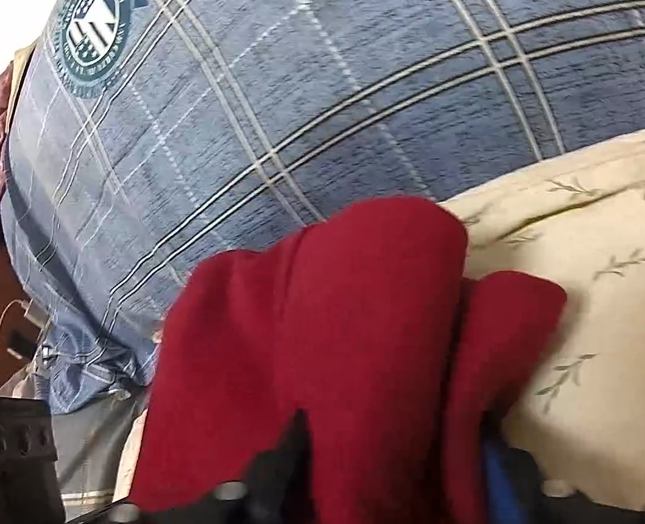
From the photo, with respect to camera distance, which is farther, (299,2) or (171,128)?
(171,128)

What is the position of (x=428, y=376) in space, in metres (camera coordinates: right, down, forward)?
(0.030, 0.032, 0.099)

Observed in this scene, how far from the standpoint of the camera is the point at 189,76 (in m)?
0.234

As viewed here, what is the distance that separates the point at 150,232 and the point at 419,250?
276mm

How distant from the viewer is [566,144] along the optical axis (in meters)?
0.161

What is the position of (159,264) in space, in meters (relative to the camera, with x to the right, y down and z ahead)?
(-0.157, -0.002, 0.333)

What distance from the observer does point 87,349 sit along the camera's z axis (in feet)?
1.523

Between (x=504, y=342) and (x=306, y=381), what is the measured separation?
6.3cm

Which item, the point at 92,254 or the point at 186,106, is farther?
the point at 92,254

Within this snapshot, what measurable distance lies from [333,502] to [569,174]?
0.174 metres

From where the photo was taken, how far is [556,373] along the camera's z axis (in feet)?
0.321

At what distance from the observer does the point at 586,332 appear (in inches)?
3.89

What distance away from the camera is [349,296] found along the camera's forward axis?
115 millimetres

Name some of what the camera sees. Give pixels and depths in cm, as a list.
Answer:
- blue plaid cushion [382, 56]: 17.7 cm

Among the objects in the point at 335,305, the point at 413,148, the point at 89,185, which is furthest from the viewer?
the point at 89,185

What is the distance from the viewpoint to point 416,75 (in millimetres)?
175

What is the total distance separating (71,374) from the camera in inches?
18.01

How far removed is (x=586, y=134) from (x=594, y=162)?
21 mm
